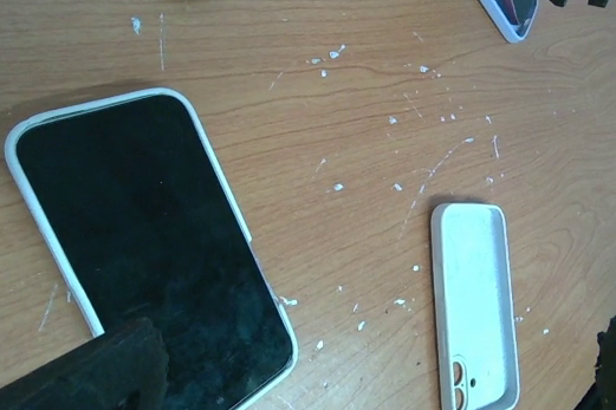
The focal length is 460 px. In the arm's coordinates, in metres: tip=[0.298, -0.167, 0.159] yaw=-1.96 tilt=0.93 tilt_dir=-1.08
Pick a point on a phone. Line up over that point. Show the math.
Phone: pixel (124, 188)
Going straight down, the gripper lands at: (172, 316)
Offset right in the picture ≈ -0.025 m
Offset up in the picture ≈ 0.053 m
Picture right, in the arm's axes = (cos(yaw), sin(yaw)) = (cos(-1.96), sin(-1.96)) = (-0.379, -0.925)
Picture up, in the arm's axes = (-sin(yaw), cos(yaw)) = (0.925, -0.379)
Move = offset right × picture right + offset up × picture up = -0.025 × (-0.379, -0.925) + 0.053 × (0.925, -0.379) = (0.058, 0.003) m
Target = tip + move = (0.298, -0.167) + (0.058, 0.003) = (0.356, -0.164) m
Length of the move = √(0.058² + 0.003²) = 0.058 m
Already lined up (within 0.02 m)? 0.058 ≥ 0.02, so no
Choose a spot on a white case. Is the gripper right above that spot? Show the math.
White case: pixel (477, 342)
Going straight down, the gripper lands at: (172, 316)
Offset right in the picture ≈ 0.217 m
Offset up in the picture ≈ -0.027 m
Picture right, in the arm's axes = (cos(yaw), sin(yaw)) = (cos(-1.96), sin(-1.96)) = (-0.379, -0.925)
Picture up, in the arm's axes = (-sin(yaw), cos(yaw)) = (0.925, -0.379)
Move = offset right × picture right + offset up × picture up = 0.217 × (-0.379, -0.925) + (-0.027) × (0.925, -0.379) = (-0.107, -0.190) m
Target = tip + move = (0.298, -0.167) + (-0.107, -0.190) = (0.191, -0.357) m
Length of the move = √((-0.107)² + (-0.190)²) = 0.218 m
Lined up (within 0.02 m)? 0.218 ≥ 0.02, so no
